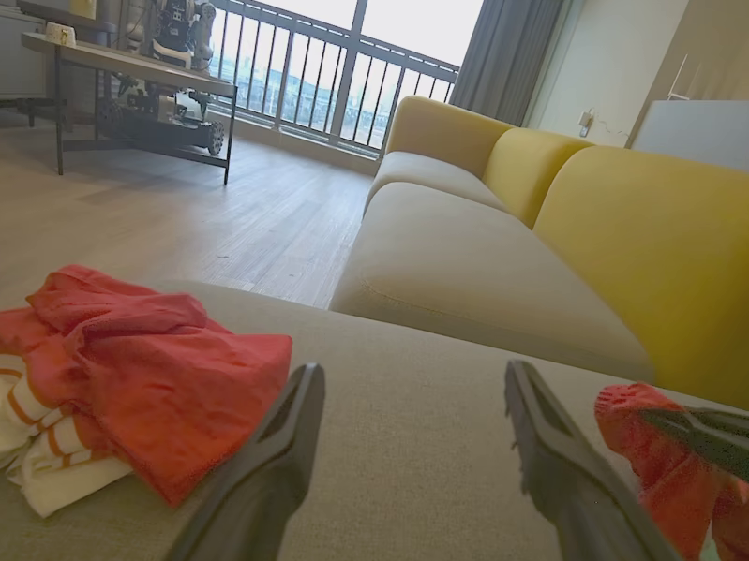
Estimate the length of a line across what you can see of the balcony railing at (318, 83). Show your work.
True span ~ 86.8 cm
Edge pixels: (302, 134), (337, 26)
Apparent span = sqrt((337 - 302)**2 + (134 - 26)**2) = 114 px
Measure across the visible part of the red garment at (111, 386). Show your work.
True span ~ 10.0 cm
Edge pixels: (81, 442), (164, 294)
Apparent span = sqrt((164 - 81)**2 + (442 - 294)**2) = 170 px
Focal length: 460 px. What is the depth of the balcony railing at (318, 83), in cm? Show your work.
Distance from the camera = focal length * true span / apparent span = 460 * 86.8 / 114 = 350.2 cm
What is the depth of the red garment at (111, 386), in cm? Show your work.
Distance from the camera = focal length * true span / apparent span = 460 * 10.0 / 170 = 27.1 cm
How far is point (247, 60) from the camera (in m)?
3.66
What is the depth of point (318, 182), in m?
3.01
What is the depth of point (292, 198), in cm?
243.8
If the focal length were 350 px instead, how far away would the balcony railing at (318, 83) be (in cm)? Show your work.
Distance from the camera = focal length * true span / apparent span = 350 * 86.8 / 114 = 266.5 cm
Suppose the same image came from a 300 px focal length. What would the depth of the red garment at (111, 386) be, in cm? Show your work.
Distance from the camera = focal length * true span / apparent span = 300 * 10.0 / 170 = 17.6 cm
